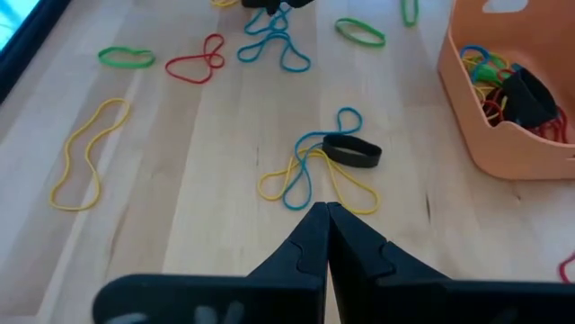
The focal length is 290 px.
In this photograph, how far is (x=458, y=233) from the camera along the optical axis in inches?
10.12

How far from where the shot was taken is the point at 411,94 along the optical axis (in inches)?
13.44

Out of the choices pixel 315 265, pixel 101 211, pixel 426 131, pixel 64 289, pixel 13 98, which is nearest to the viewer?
pixel 315 265

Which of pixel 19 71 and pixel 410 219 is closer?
pixel 410 219

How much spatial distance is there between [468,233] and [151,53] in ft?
1.384

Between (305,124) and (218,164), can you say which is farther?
(305,124)

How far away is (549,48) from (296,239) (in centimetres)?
42.1

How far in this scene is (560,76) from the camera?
0.325 m

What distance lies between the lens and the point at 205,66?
37.0 cm

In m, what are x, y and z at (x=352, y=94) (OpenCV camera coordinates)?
(0.074, -0.083, 0.342)

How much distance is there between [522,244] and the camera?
25.2 centimetres

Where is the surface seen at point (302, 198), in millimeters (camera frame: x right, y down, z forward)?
(12, 32, 278)

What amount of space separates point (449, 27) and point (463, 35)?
5.0 cm

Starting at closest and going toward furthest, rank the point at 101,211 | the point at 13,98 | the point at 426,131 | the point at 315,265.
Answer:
the point at 315,265, the point at 101,211, the point at 426,131, the point at 13,98

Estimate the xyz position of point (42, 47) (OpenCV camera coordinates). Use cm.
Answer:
(-33.9, -16.1, 39.4)

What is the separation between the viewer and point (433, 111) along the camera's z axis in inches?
12.89

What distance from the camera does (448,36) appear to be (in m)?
0.313

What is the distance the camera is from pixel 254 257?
251 millimetres

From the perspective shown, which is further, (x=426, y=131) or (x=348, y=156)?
(x=426, y=131)

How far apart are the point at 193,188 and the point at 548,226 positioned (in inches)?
12.97

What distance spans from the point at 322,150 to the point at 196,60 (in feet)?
0.690

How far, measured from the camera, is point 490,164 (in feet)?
0.877

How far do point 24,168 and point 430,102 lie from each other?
446mm
